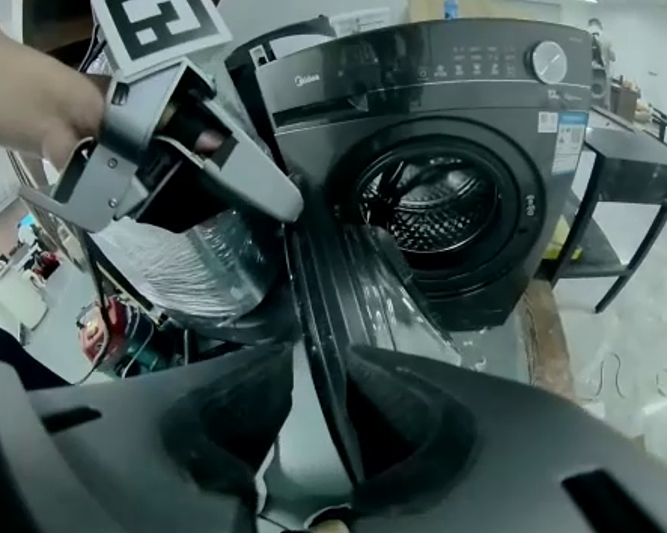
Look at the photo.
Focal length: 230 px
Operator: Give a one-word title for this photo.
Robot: Laundry
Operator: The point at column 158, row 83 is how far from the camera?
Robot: Roughly 2.8 inches.
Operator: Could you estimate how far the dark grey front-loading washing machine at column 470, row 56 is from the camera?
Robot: Roughly 8.4 inches.
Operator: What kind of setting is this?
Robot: It looks like a cluttered indoor workspace with a pale floor.
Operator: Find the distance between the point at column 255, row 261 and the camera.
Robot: Roughly 27.6 inches.
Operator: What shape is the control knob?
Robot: Round, like a disc
